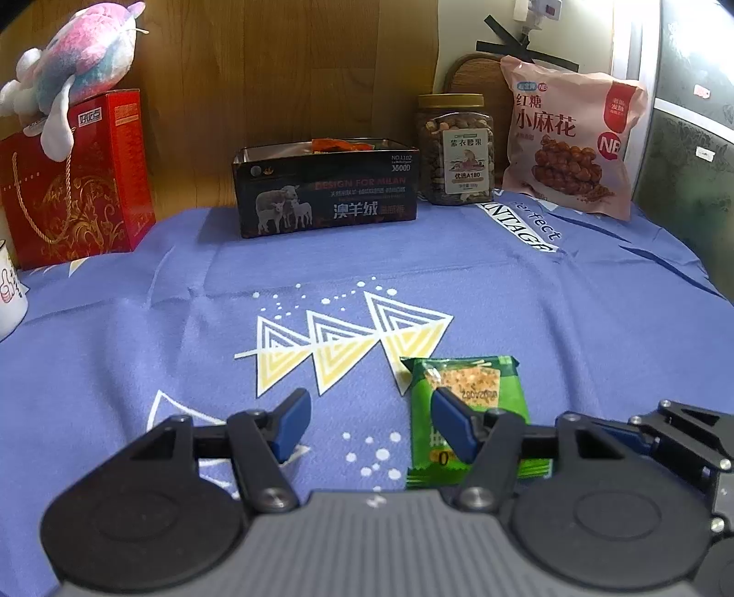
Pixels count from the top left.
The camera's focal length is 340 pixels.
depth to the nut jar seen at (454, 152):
402 millimetres
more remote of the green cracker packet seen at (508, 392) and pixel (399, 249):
Pixel (399, 249)
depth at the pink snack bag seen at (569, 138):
390 millimetres
